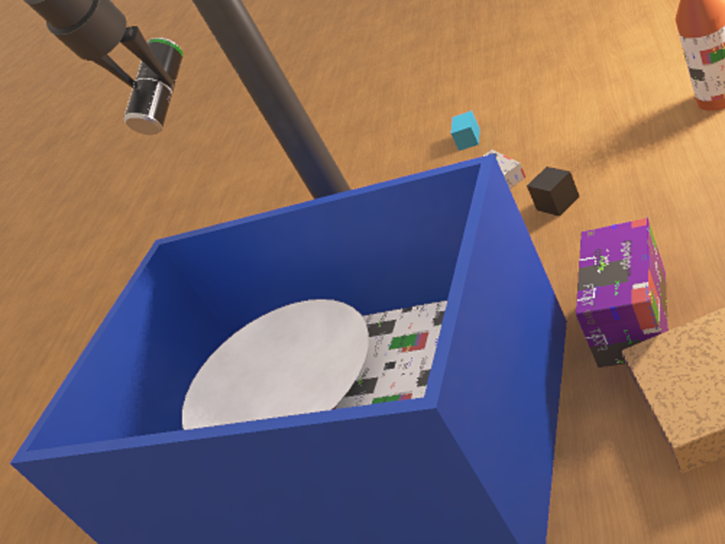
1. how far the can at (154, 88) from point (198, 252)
Roughly 372 millimetres
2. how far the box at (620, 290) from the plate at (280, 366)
Roughly 337 millimetres
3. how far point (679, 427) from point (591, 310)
Roughly 138 millimetres
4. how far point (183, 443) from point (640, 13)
Roughly 1048 millimetres
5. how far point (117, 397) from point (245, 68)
Roughly 345 millimetres
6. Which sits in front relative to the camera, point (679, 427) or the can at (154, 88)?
Point (679, 427)
